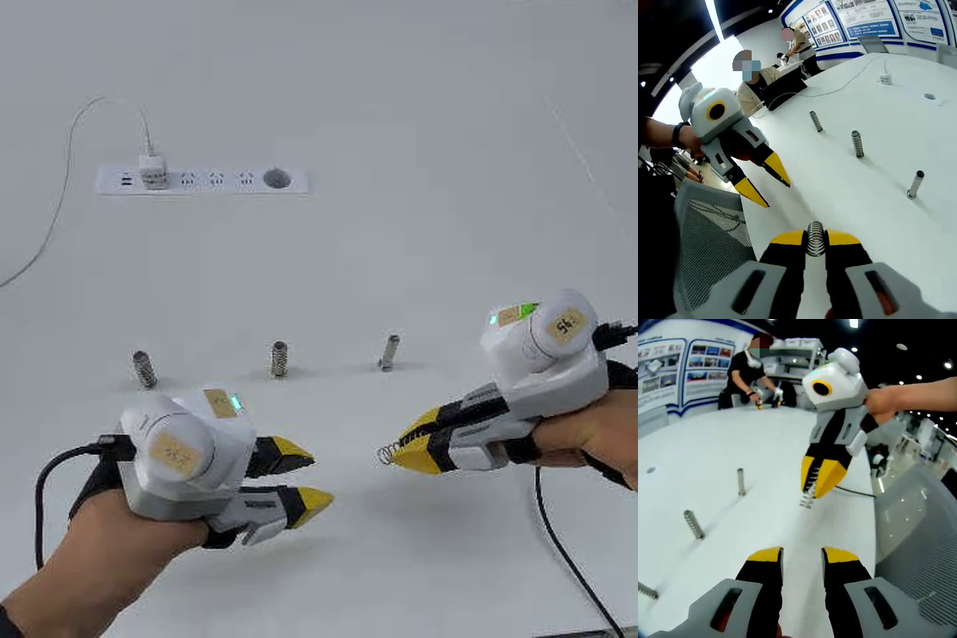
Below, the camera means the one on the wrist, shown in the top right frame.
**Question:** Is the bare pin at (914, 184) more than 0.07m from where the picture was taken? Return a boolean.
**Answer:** True

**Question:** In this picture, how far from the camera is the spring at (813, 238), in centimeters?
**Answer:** 10.0cm

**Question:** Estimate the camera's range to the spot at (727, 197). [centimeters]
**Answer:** 32.0cm

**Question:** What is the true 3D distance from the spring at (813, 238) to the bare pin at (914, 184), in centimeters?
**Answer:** 14.0cm

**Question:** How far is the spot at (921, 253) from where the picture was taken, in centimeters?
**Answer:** 9.3cm

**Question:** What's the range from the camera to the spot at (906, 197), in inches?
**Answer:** 6.0in

